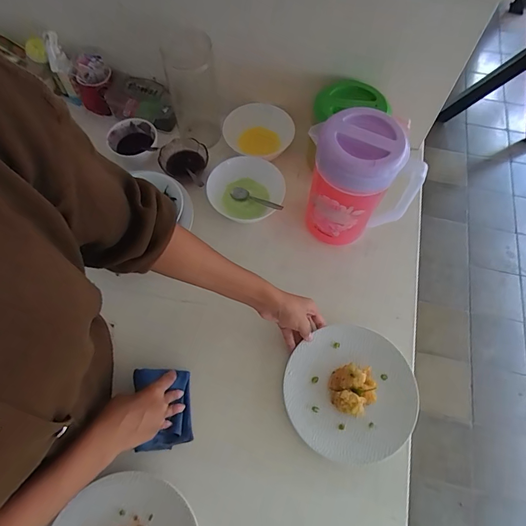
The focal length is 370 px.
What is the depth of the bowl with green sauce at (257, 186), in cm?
73.3
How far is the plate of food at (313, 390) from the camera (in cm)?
58.1
